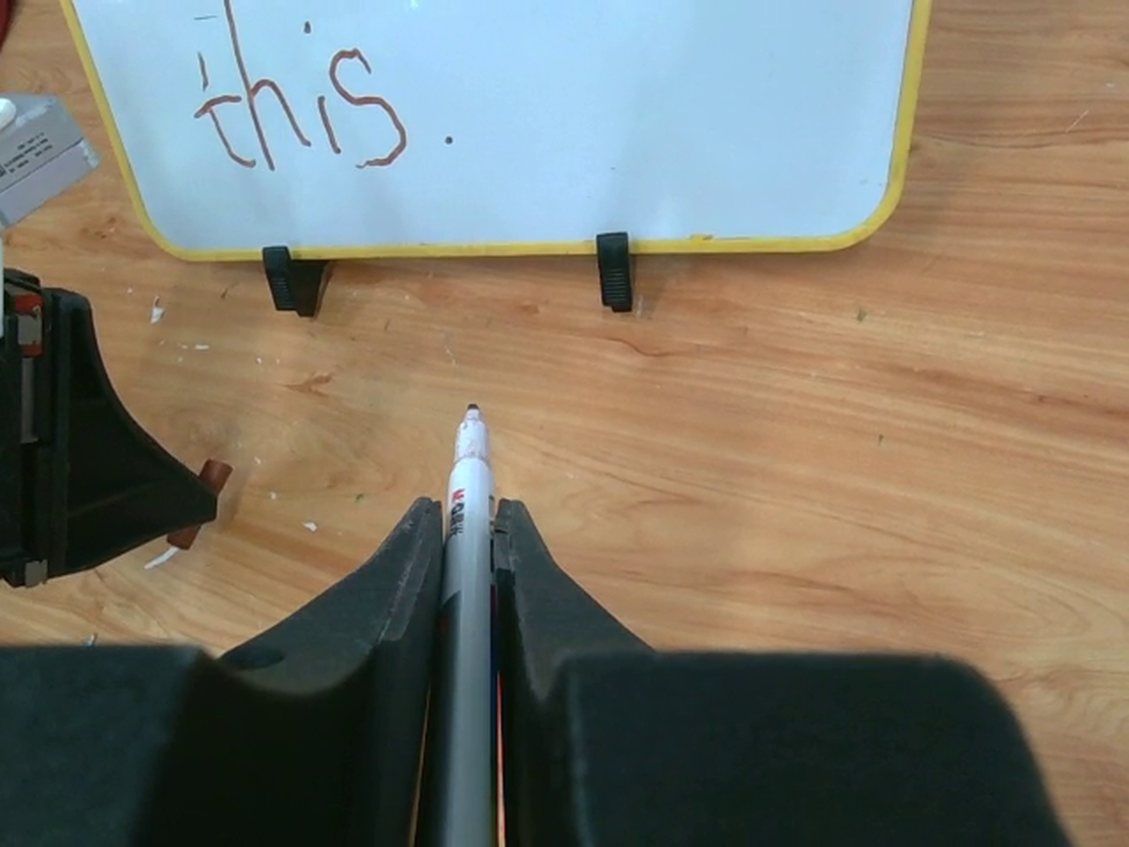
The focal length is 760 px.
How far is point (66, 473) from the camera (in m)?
0.25
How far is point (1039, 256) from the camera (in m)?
0.30
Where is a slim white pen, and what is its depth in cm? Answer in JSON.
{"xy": [464, 653], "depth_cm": 10.3}
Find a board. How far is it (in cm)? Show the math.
Location: (336, 127)
Opposite edges: (108, 130), (909, 130)
Apparent size = 909 - 108 = 801 px
True size ≈ 34.4 cm
Depth = focal length × true size / apparent size = 760 × 34.4 / 801 = 32.6 cm
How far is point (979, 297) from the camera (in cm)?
30.0
